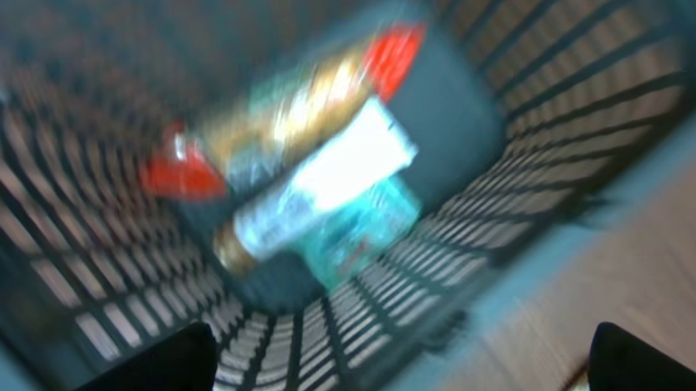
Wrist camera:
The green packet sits 0.322 meters from the gripper's fingertips.
